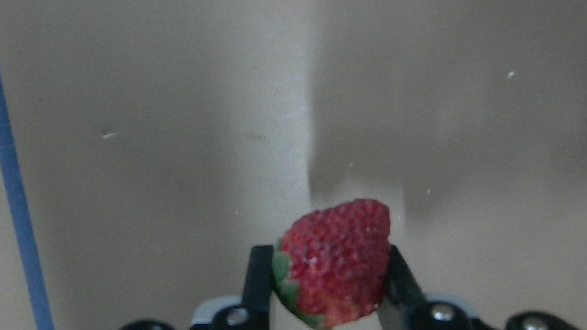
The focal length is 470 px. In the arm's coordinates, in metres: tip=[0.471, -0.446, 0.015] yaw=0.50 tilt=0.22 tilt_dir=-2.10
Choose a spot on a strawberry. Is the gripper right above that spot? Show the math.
Strawberry: pixel (336, 258)
Going straight down, the gripper lands at: (324, 274)
Error right in the image ≈ 0.007 m
Error up in the image ≈ 0.020 m
Image right, in the arm's axes = (cos(yaw), sin(yaw)) = (cos(0.50), sin(0.50)) = (0.878, 0.479)
Image up, in the arm's axes = (-sin(yaw), cos(yaw)) = (-0.479, 0.878)
Move = error right × image right + error up × image up = 0.007 × (0.878, 0.479) + 0.020 × (-0.479, 0.878) = (-0.003, 0.021) m
Goal = tip + move = (0.471, -0.446) + (-0.003, 0.021) = (0.468, -0.425) m
Distance to move = √((-0.003)² + 0.021²) = 0.021 m
Lined up (within 0.02 m)? 0.021 ≥ 0.02, so no
